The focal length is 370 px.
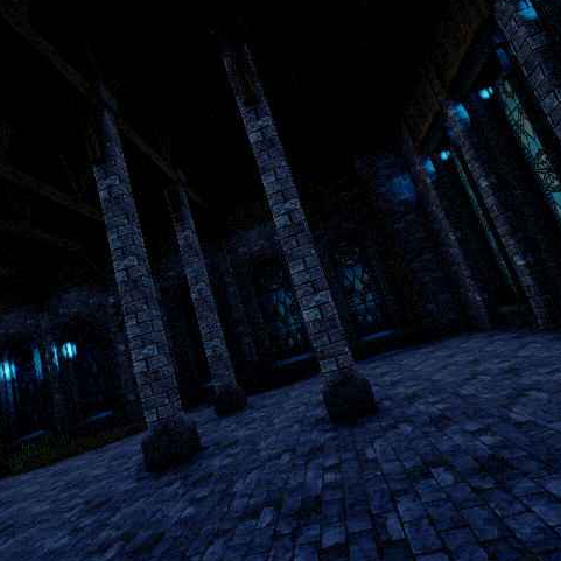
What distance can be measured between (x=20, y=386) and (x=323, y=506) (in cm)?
1675

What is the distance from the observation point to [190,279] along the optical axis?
10521 millimetres

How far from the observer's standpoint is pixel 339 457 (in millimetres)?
4221

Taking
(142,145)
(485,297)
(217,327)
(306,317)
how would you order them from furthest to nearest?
1. (485,297)
2. (217,327)
3. (142,145)
4. (306,317)

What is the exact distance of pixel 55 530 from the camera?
444 centimetres

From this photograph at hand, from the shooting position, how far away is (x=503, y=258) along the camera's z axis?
9.63m

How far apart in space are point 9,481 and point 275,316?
29.9 feet

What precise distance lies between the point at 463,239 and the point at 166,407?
9856 millimetres

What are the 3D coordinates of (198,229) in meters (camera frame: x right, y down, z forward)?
(-3.30, -2.07, 14.58)

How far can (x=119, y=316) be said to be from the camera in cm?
1459

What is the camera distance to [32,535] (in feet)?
14.6

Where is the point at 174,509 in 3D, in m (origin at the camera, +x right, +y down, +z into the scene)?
(-1.16, 2.46, 4.05)

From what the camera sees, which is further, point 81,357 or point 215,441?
point 81,357

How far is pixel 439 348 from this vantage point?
10643 millimetres

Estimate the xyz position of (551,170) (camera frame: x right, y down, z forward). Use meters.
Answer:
(5.14, -2.12, 7.48)

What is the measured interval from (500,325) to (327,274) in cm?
548

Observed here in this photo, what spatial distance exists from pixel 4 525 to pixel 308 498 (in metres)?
4.90

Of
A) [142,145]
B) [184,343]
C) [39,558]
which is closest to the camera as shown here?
[39,558]

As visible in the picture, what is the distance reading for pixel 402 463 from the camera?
3.61m

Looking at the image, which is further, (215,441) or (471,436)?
(215,441)

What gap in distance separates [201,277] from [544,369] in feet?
25.8

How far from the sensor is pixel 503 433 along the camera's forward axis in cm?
368

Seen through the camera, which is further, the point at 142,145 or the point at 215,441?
the point at 142,145
